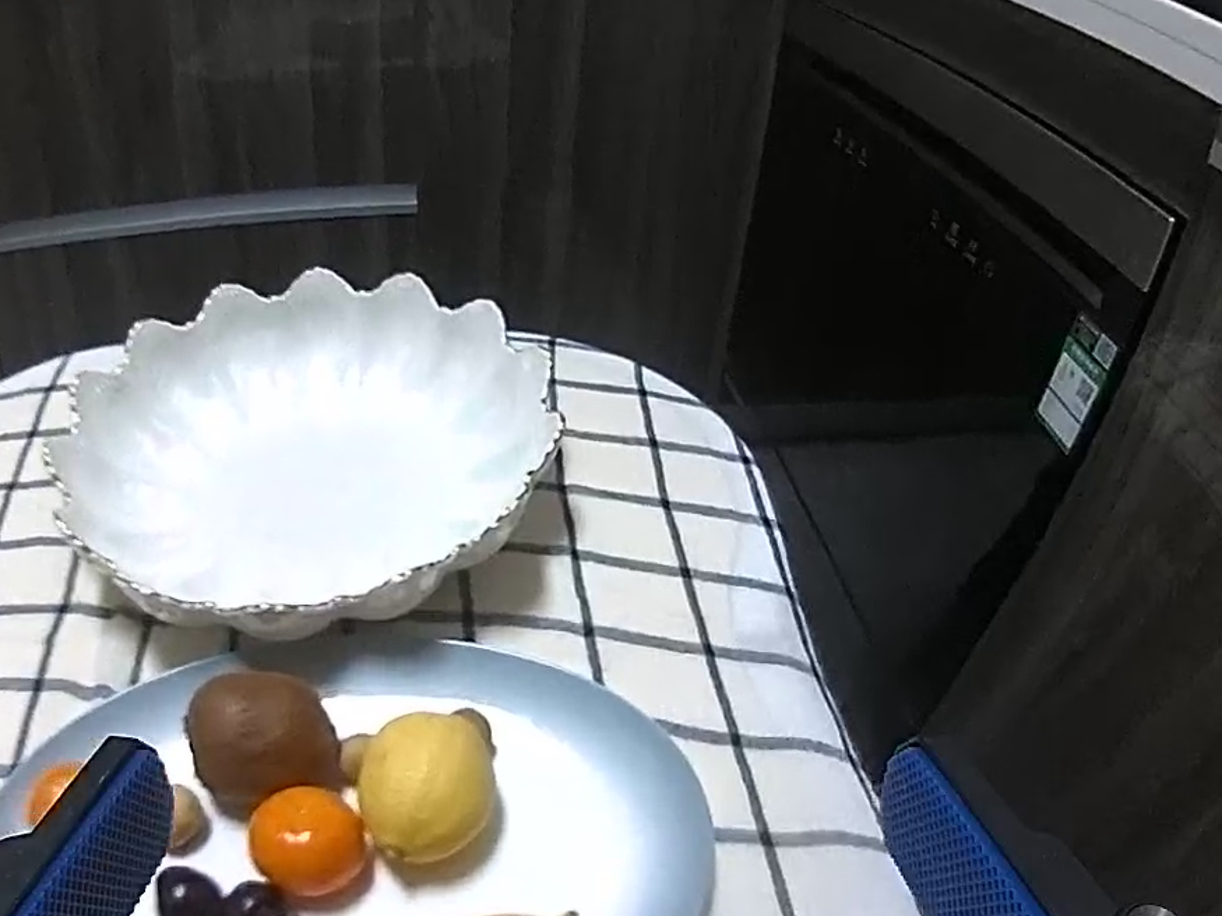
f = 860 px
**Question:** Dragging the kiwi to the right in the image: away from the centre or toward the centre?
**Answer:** toward the centre

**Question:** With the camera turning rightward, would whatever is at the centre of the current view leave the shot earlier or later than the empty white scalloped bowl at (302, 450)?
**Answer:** later

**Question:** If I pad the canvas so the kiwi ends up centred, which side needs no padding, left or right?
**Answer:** right

